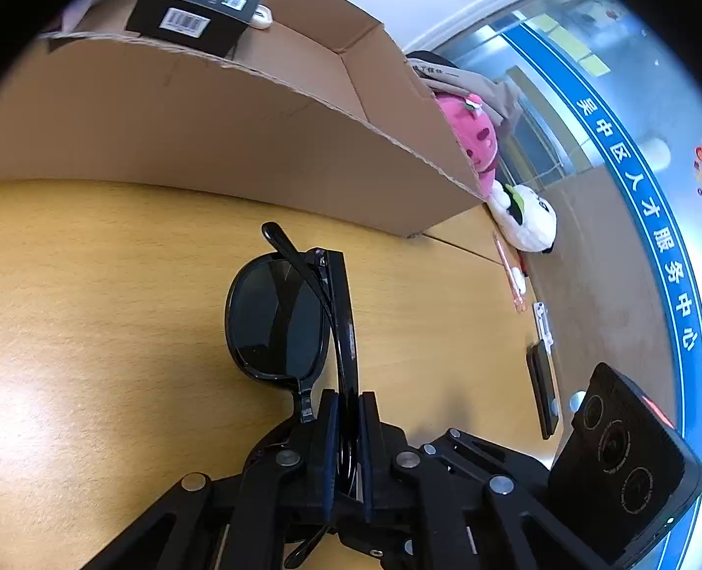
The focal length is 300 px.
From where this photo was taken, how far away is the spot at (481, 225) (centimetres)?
Roughly 47.9cm.

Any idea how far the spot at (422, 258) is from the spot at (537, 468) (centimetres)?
Roughly 20.0cm.

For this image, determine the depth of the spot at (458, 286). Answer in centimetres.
Roughly 31.1cm.

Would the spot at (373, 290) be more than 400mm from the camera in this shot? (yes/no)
No.

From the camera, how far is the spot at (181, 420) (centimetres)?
Roughly 9.6cm.

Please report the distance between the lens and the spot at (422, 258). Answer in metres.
Roughly 0.275m.

